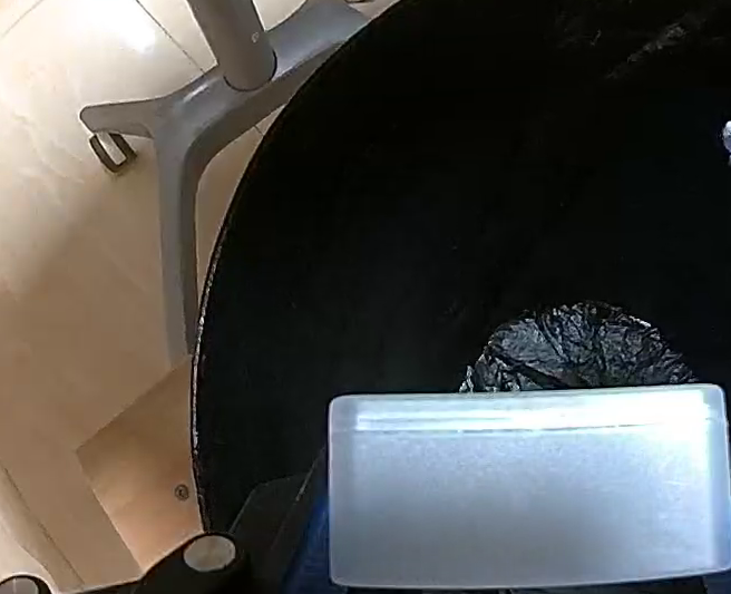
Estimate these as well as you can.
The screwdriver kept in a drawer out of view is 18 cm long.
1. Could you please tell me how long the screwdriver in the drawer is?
The screwdriver is 18 cm long.
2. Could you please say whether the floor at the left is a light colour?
Yes, it is beige.
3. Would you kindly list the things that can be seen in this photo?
There is a frosted whitish box-like object, a large round black surface, some crinkled dark shiny material, a grey stand base with a caster, and a beige floor.
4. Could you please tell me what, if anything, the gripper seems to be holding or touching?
A frosted, whitish box-like object
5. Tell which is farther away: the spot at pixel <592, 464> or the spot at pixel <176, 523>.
the spot at pixel <176, 523>
